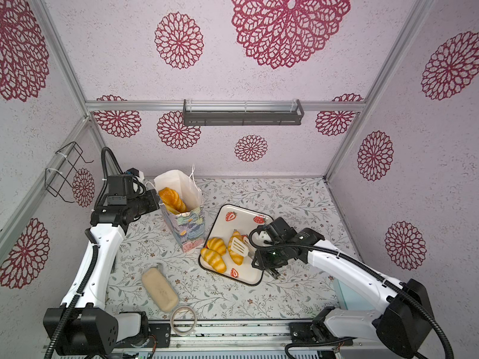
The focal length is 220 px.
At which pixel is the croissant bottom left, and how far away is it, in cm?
(213, 257), 89.1 cm
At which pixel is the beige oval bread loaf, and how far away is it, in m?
(157, 286), 0.833 m
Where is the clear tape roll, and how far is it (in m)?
(176, 331), 0.748 m
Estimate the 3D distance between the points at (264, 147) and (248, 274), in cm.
63.5
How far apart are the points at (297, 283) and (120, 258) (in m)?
0.73
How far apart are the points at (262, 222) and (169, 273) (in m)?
0.48
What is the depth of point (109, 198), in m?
0.57
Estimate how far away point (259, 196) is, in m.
1.16
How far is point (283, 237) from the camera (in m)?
0.63
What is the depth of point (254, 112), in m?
0.95
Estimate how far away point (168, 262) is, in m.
0.93
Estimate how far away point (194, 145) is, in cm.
113.1
